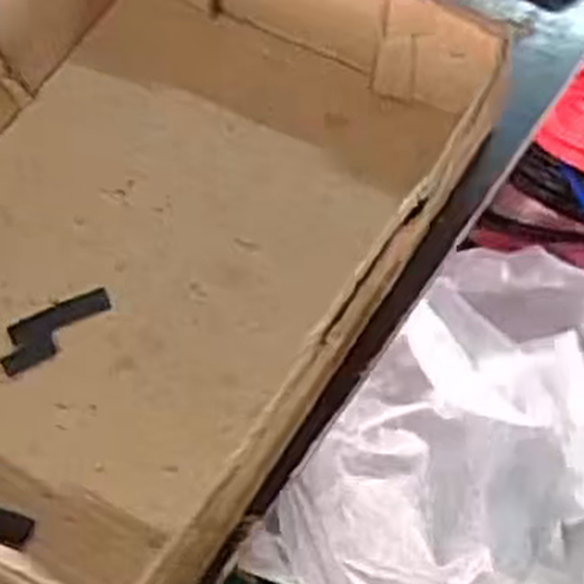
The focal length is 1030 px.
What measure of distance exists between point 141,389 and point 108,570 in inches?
5.15

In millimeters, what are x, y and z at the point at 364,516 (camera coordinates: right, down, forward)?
(85, 263, 1197)

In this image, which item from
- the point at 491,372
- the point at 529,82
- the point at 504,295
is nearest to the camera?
the point at 529,82

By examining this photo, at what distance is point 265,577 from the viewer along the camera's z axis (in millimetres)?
1436

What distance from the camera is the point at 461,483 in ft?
3.918

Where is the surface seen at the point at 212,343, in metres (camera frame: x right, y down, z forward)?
(-0.059, 0.039, 0.766)

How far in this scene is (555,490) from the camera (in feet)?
4.061

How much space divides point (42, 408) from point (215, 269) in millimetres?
165

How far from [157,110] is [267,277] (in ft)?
0.634

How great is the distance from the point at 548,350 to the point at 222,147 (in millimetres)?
476

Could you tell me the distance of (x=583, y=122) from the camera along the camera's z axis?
115.5cm

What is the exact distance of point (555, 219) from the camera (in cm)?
135.4

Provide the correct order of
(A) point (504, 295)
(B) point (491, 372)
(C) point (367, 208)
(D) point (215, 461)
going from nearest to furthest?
(D) point (215, 461) < (C) point (367, 208) < (B) point (491, 372) < (A) point (504, 295)

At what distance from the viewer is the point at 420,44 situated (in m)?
0.820

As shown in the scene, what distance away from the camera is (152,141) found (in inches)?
33.44

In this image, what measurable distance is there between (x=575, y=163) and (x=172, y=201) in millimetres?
571

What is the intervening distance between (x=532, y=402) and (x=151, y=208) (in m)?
0.538

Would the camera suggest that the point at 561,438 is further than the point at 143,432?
Yes

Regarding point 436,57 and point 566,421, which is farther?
point 566,421

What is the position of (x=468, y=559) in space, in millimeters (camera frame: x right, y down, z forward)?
(204, 310, 1185)

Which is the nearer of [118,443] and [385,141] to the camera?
[118,443]

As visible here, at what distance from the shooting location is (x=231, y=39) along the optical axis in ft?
2.937

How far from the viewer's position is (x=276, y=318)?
0.778 meters
